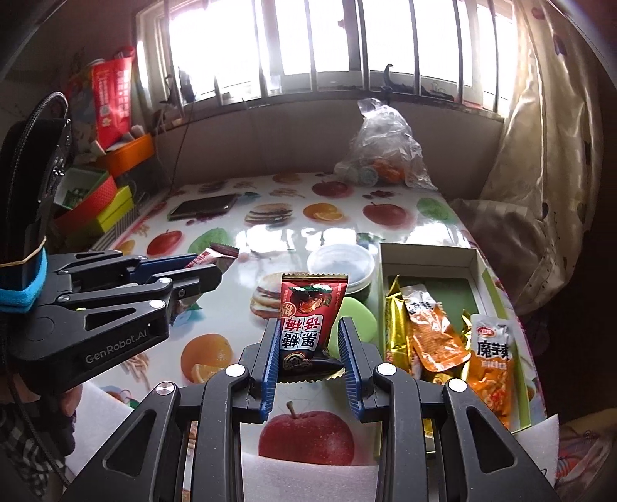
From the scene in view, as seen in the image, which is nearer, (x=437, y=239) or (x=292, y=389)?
(x=292, y=389)

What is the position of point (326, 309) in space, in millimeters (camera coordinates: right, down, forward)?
(9, 23, 116)

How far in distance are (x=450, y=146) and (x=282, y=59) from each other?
0.545 metres

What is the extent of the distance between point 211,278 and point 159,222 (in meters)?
0.463

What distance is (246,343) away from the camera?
0.244 metres

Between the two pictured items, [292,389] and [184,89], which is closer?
[292,389]

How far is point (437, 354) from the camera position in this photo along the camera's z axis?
190 millimetres

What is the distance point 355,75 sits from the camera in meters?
0.504

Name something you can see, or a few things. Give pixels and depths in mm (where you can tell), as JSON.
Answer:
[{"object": "red plum candy packet", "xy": [309, 313], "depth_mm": 117}, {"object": "phone", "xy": [204, 207], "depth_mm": 494}, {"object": "clear plastic bag", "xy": [382, 147]}, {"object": "orange packet", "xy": [436, 336], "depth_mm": 204}, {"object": "snack box", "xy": [428, 259], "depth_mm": 292}, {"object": "gold packet", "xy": [397, 328], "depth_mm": 202}]

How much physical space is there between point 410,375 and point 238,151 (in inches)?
27.42

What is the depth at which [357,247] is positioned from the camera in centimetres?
25.7

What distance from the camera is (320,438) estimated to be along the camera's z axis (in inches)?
6.47

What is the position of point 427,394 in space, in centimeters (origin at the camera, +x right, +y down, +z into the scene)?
(4.1, 4.5, 6.5)

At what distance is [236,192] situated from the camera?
0.557 meters

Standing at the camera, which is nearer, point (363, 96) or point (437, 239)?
point (437, 239)

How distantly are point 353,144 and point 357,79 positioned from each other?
0.245 m

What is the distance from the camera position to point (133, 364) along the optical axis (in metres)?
0.220

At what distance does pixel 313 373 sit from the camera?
0.323ft
